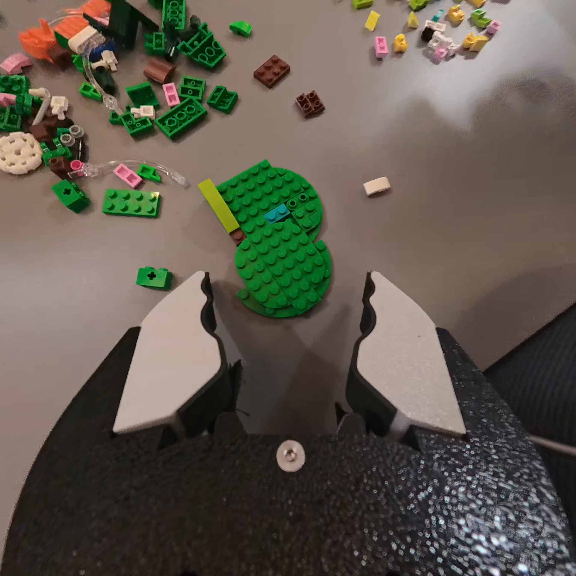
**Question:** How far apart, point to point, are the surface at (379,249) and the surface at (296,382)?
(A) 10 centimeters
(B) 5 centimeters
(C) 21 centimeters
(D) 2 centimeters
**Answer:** A

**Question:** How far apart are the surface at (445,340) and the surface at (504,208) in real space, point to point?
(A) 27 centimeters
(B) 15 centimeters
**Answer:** B

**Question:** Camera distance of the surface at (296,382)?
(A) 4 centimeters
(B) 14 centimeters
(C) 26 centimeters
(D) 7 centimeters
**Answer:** B

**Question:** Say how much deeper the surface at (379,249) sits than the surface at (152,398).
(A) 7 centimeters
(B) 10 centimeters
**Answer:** B

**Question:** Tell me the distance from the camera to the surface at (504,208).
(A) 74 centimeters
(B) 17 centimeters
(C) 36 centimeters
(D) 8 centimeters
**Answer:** B

